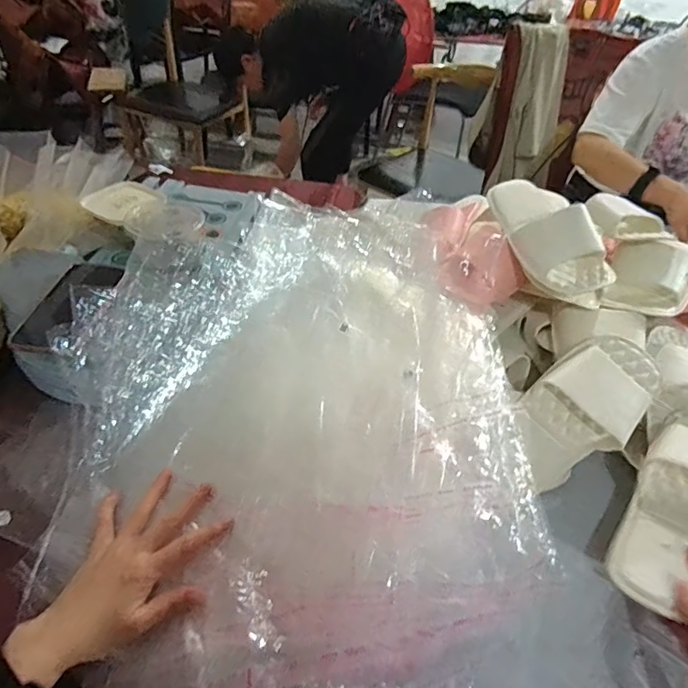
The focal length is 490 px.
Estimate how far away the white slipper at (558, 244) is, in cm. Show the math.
Opposite edges: (521, 180), (589, 308)
Actual size across the line of sight ≈ 20.4 cm
Apparent size = √((589 − 521)² + (308 − 180)²) = 145 px
Depth = focal length × actual size ÷ apparent size = 490 × 20.4 ÷ 145 = 68.9 cm
